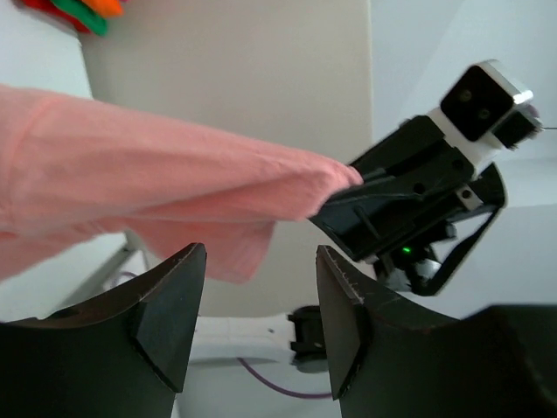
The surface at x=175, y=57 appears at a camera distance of 67.5 centimeters.
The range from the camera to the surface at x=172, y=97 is 69.7 centimeters.
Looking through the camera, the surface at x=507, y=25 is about 128.9 centimeters away.
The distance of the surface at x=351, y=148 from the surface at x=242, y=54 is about 28.8 centimeters.
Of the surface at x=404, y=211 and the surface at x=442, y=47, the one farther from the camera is the surface at x=442, y=47.
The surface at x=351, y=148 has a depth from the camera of 72.4 centimeters.
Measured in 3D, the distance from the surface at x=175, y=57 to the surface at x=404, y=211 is 60.6 centimeters.
